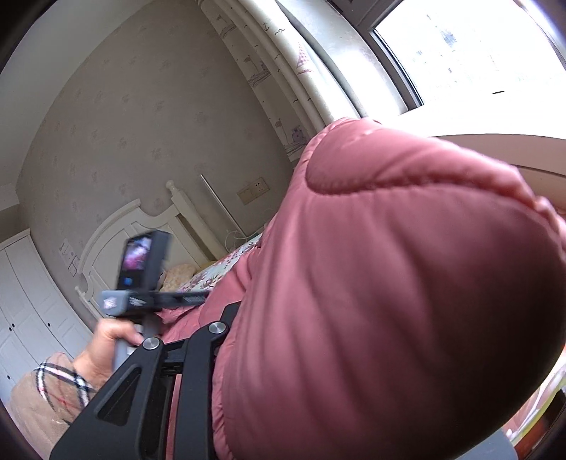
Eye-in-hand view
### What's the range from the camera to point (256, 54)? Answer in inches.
Point (256, 54) sits about 29.3 inches away.

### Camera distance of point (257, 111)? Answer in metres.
About 1.095 metres.

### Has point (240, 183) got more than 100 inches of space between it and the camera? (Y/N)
N.

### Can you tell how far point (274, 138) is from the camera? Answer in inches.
It's 45.5 inches away.

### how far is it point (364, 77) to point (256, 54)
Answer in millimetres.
About 498 millimetres, straight-line.

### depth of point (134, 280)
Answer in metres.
Close to 0.232 metres.

